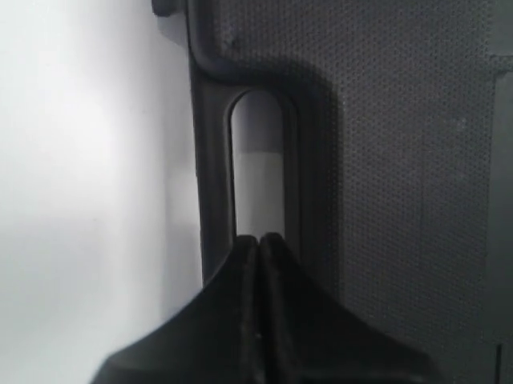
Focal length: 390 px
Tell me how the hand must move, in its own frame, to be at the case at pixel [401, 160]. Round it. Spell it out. Right: five centimetres, up: three centimetres, forward: four centimetres
